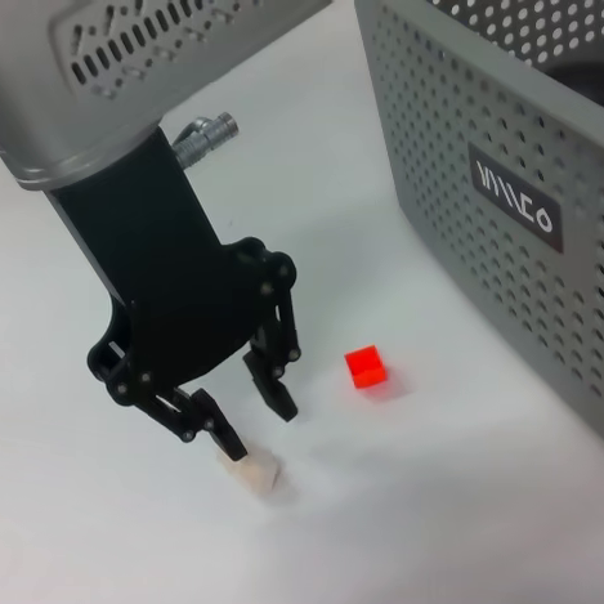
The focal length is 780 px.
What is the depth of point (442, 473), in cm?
33.5
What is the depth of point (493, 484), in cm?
32.4
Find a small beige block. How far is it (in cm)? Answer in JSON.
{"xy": [256, 474], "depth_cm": 34.6}
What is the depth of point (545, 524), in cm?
30.6
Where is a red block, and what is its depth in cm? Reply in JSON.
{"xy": [367, 368], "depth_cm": 36.8}
